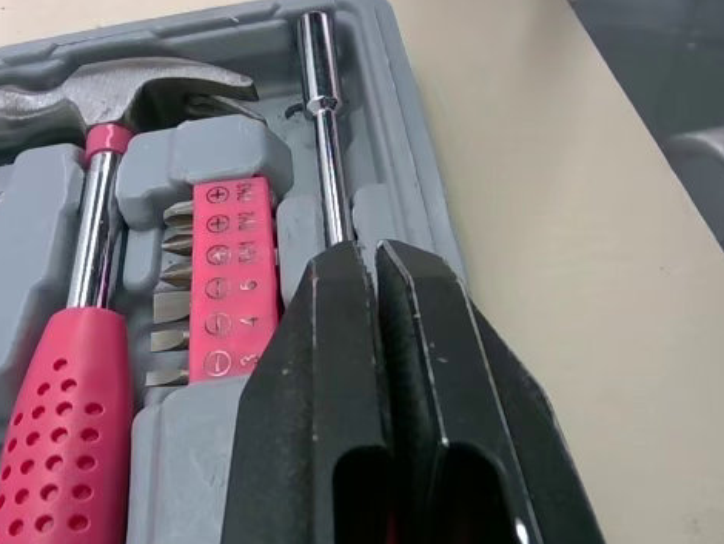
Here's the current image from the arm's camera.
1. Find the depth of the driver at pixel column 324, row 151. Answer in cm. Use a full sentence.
The camera is separated from the driver at pixel column 324, row 151 by 13.6 centimetres.
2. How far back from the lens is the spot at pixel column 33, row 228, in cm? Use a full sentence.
Along the camera's viewing axis, the spot at pixel column 33, row 228 is 13.1 centimetres out.
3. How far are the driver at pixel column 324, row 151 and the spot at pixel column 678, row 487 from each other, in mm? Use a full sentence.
A straight line from the driver at pixel column 324, row 151 to the spot at pixel column 678, row 487 would be 95 millimetres long.
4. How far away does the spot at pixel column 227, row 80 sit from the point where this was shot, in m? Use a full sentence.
The camera sees the spot at pixel column 227, row 80 at a depth of 0.155 metres.
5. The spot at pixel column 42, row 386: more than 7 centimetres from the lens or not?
yes
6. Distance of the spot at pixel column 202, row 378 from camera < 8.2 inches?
yes
